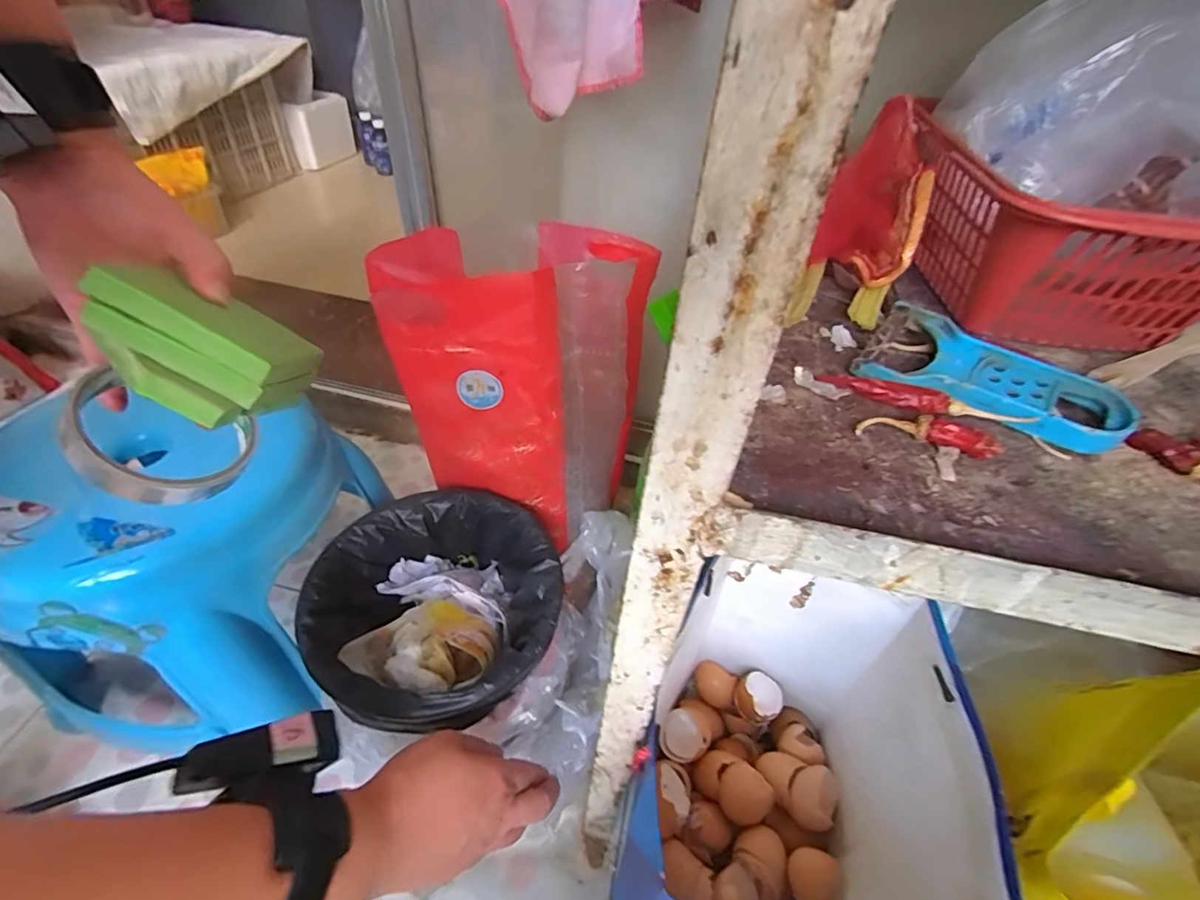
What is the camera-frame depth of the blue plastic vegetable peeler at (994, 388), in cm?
23.2
